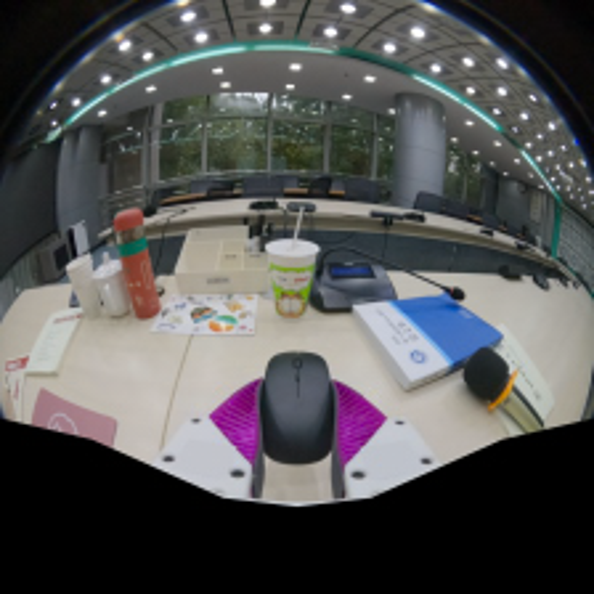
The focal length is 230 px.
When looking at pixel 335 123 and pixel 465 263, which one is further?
pixel 335 123

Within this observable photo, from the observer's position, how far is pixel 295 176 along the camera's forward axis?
419.1 cm

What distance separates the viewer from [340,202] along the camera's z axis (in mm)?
2082

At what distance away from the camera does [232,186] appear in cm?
247.2

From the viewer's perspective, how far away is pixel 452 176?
459.4 cm

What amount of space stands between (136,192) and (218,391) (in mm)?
5403

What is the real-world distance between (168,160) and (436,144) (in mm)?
5256

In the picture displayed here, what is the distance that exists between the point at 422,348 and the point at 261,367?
10.25 inches

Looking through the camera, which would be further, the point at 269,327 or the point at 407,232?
the point at 407,232

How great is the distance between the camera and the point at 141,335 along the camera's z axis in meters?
0.37

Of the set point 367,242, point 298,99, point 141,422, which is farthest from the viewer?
point 298,99

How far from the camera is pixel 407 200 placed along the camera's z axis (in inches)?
132.96

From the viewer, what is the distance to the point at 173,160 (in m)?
3.81

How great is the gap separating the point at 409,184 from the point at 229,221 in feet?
10.68

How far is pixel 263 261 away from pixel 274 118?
5.10 metres

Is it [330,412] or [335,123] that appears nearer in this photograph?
[330,412]

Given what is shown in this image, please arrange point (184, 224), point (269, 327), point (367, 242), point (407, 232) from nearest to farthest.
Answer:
point (269, 327), point (184, 224), point (407, 232), point (367, 242)

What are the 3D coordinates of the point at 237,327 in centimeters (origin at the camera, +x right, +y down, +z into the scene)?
(-10.9, 5.7, 41.1)

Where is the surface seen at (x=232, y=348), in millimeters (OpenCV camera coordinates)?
(-107, 85, 363)

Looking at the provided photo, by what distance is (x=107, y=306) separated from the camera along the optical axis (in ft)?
1.24

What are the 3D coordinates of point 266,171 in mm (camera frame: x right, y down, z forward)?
(-663, -2689, 4446)

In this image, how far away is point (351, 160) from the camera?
466.5 cm

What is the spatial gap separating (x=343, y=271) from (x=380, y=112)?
18.987 ft
